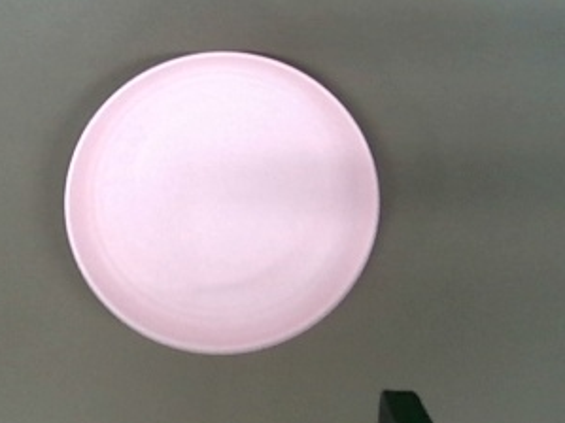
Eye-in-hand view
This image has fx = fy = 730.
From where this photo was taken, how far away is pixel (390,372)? Maybe 21.4 in.
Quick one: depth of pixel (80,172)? I'd say 17.9 in.
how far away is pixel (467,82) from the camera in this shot It's 19.0 in away.
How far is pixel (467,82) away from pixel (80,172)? I get 10.1 in.
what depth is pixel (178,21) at Depth: 17.7 in.
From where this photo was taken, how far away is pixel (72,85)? I'd say 17.9 in.
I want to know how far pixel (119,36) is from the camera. It's 17.7 in away.
